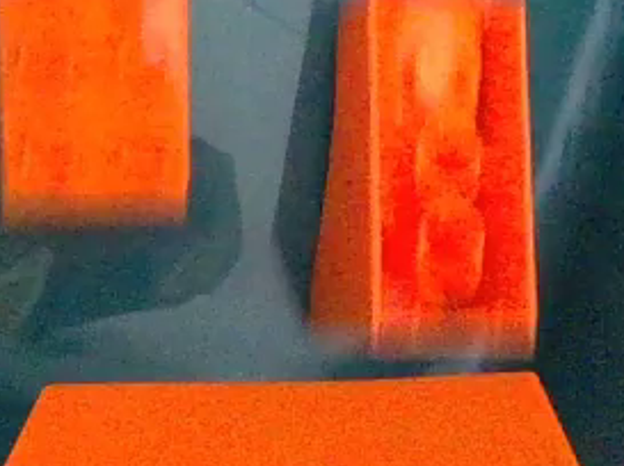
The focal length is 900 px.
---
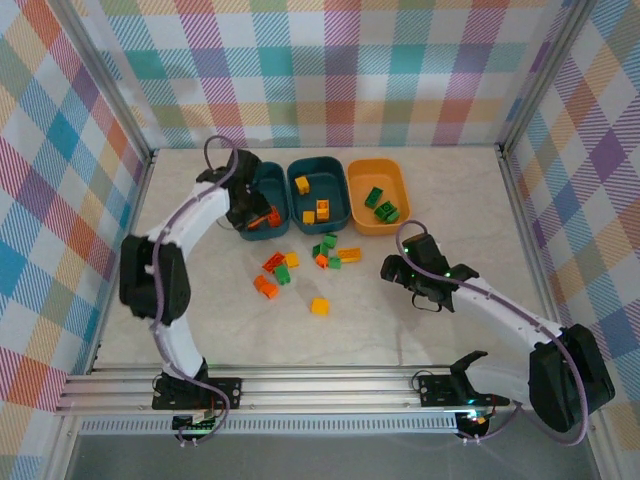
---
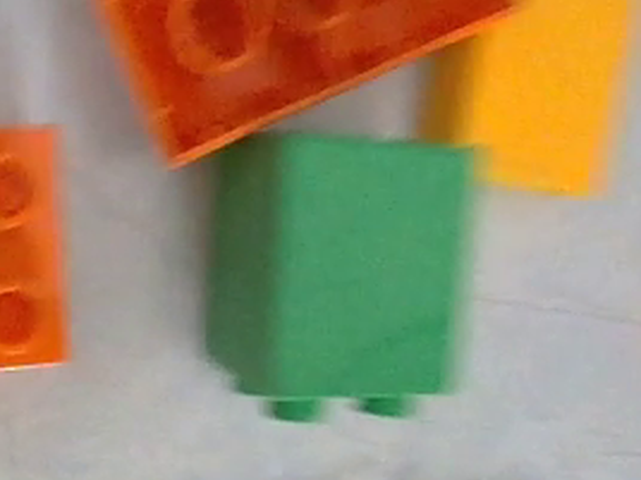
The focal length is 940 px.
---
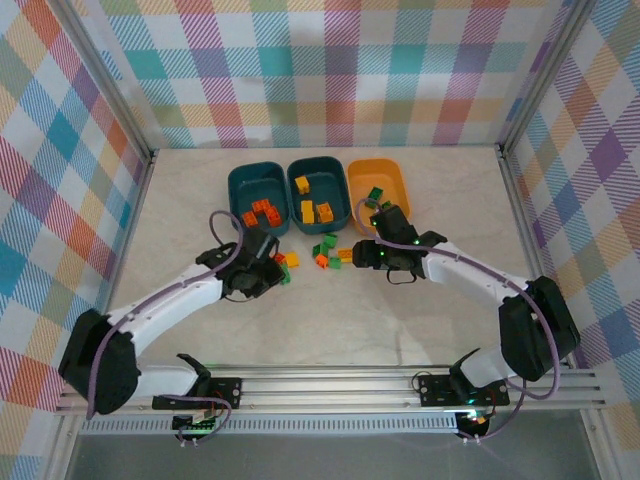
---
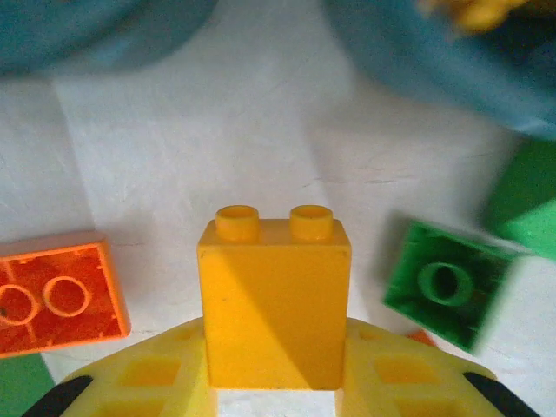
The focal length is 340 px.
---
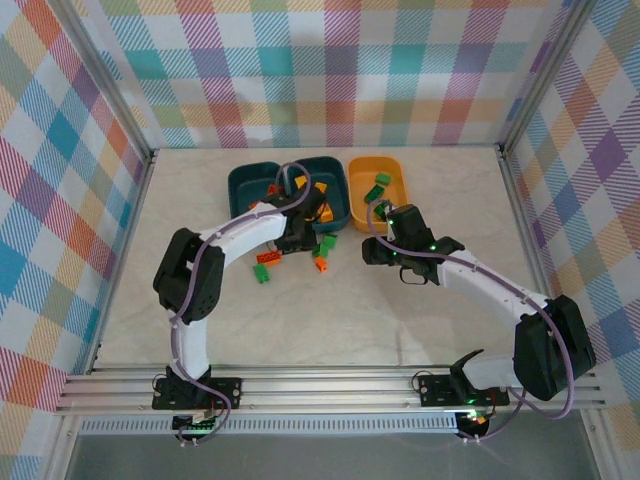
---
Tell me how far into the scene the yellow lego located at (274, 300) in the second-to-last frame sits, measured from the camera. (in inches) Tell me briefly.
It's roughly 2.8 inches from the lens.
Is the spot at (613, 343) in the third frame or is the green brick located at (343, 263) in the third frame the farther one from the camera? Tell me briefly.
The more distant is the spot at (613, 343) in the third frame.
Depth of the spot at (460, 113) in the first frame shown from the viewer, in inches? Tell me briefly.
It's 6.6 inches away.
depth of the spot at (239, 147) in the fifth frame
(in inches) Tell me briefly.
Maybe 4.6 inches.
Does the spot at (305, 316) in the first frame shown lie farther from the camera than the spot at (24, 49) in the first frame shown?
Yes
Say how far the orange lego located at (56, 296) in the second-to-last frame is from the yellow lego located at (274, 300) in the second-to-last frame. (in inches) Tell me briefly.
That's roughly 3.0 inches.
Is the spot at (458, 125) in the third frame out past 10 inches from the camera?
No
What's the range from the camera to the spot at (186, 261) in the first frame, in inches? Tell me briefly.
Depth: 7.1 inches.
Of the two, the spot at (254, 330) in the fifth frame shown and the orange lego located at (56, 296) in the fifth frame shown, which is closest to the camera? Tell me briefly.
It's the spot at (254, 330) in the fifth frame shown.
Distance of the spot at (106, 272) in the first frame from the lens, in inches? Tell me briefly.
Depth: 6.9 inches.
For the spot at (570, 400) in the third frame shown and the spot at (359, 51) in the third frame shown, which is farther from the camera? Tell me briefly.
The spot at (570, 400) in the third frame shown is the farther one.
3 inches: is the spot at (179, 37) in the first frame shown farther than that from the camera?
Yes
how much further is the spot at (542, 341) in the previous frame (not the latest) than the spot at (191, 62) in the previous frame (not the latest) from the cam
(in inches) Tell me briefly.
The spot at (542, 341) in the previous frame (not the latest) is 1.0 inches farther back.
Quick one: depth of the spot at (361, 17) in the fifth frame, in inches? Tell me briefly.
It's 3.6 inches away.
